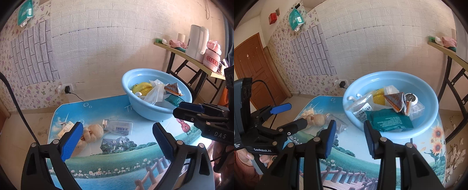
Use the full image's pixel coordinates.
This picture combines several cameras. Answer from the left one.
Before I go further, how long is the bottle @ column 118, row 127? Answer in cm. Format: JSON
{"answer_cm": 8.0}

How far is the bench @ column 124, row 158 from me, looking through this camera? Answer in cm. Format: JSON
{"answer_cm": 18.5}

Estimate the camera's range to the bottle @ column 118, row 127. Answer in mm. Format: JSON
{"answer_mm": 225}

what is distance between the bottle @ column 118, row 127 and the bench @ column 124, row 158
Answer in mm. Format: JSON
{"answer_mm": 85}

